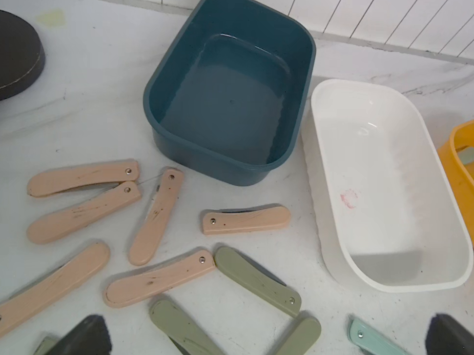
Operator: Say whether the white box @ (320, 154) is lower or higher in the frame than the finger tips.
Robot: higher
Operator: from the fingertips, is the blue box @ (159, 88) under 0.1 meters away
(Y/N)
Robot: N
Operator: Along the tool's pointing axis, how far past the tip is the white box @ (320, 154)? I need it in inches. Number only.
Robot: 10.0
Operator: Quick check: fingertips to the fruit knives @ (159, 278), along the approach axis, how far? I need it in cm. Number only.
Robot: 15.4
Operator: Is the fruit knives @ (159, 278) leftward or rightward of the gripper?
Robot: left
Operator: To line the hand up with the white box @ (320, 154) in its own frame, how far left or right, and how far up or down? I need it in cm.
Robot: right: 6.7 and down: 8.4
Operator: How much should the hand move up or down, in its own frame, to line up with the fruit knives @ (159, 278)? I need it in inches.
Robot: down: 6.0
